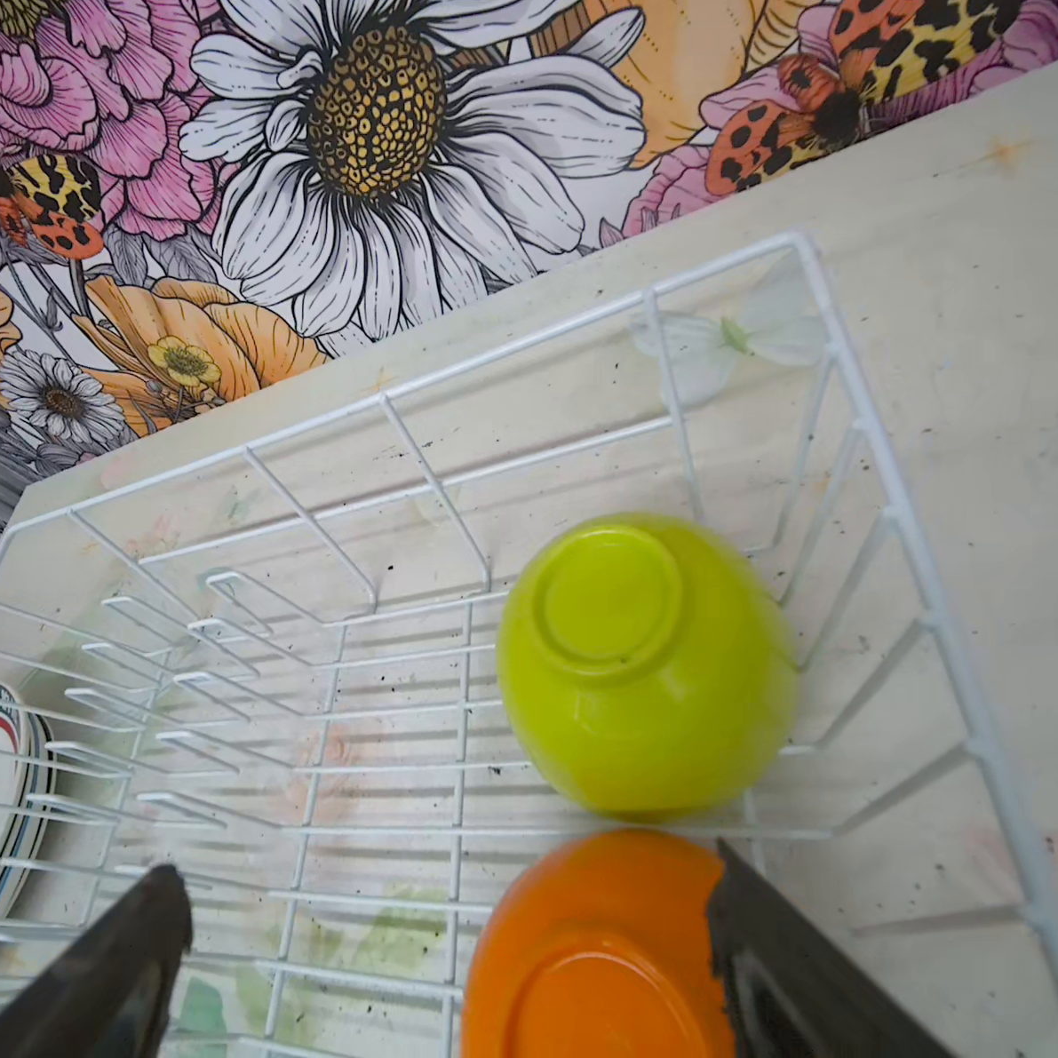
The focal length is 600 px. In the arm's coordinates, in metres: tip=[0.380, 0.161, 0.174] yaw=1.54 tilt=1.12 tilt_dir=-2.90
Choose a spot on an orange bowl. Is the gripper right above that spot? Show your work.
Orange bowl: at (591, 971)
Spot straight below the gripper: (595, 931)
Offset right in the picture ≈ -0.002 m
Offset up in the picture ≈ -0.008 m
Picture right, in the arm's axes = (cos(yaw), sin(yaw)) = (cos(1.54), sin(1.54)) = (0.031, 1.000)
Picture up, in the arm's axes = (-sin(yaw), cos(yaw)) = (-1.000, 0.031)
Move = offset right · picture right + offset up · picture up = -0.002 · (0.031, 1.000) + (-0.008) · (-1.000, 0.031) = (0.008, -0.002) m
Target = tip + move = (0.380, 0.161) + (0.008, -0.002) = (0.388, 0.159) m
Distance to move = √(0.008² + (-0.002)²) = 0.008 m
Lined up (within 0.02 m)? 0.008 < 0.02, so yes
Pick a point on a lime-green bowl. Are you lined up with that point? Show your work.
Lime-green bowl: at (644, 638)
Spot straight below the gripper: (595, 931)
Offset right in the picture ≈ 0.027 m
Offset up in the picture ≈ 0.073 m
Picture right, in the arm's axes = (cos(yaw), sin(yaw)) = (cos(1.54), sin(1.54)) = (0.031, 1.000)
Picture up, in the arm's axes = (-sin(yaw), cos(yaw)) = (-1.000, 0.031)
Move = offset right · picture right + offset up · picture up = 0.027 · (0.031, 1.000) + 0.073 · (-1.000, 0.031) = (-0.072, 0.029) m
Target = tip + move = (0.380, 0.161) + (-0.072, 0.029) = (0.308, 0.190) m
Distance to move = √((-0.072)² + 0.029²) = 0.078 m
Lined up (within 0.02 m)? 0.078 ≥ 0.02, so no
